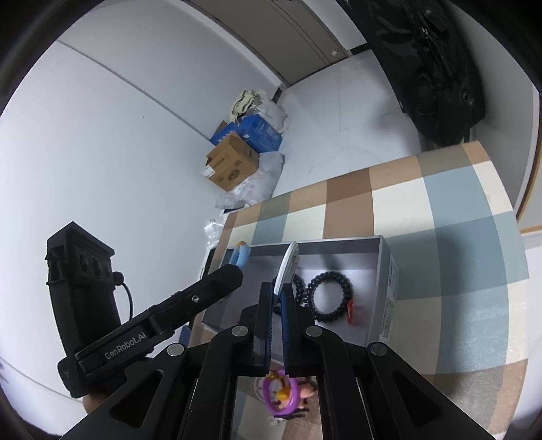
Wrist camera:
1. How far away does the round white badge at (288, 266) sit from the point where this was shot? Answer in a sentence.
I'd estimate 127 millimeters.
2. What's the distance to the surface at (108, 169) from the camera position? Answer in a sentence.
I'd estimate 757 millimeters.
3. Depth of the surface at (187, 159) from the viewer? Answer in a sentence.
It's about 1119 millimeters away.
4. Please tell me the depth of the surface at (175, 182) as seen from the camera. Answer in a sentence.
It's roughly 1055 millimeters from the lens.
